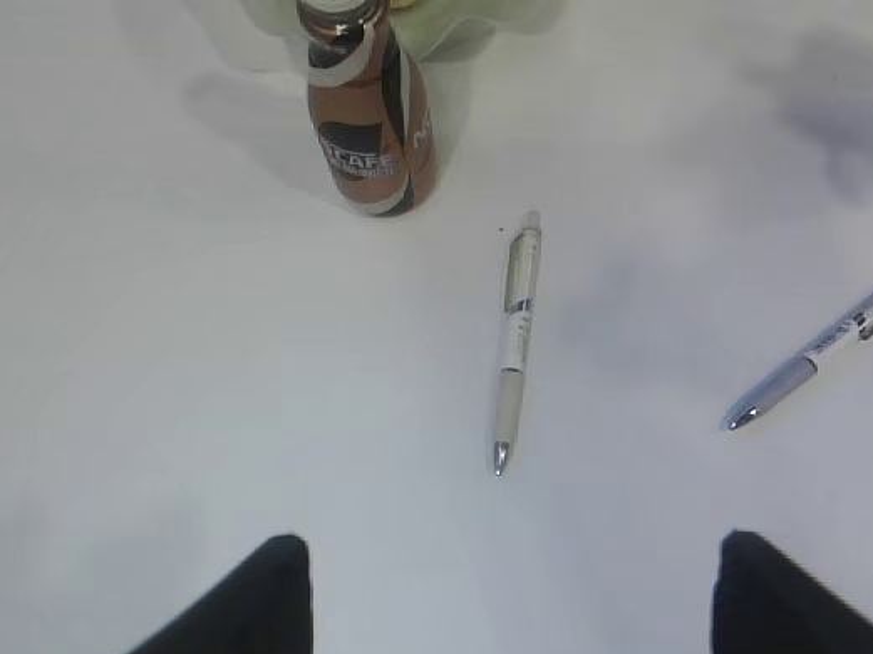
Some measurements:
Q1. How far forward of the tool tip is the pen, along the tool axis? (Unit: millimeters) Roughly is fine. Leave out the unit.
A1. 308

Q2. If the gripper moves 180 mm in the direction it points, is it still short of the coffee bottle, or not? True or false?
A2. True.

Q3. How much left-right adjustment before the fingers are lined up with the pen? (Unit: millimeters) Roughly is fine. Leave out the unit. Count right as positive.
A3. 6

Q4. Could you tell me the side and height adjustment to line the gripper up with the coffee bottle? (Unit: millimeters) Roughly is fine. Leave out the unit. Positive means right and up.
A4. -63, 48

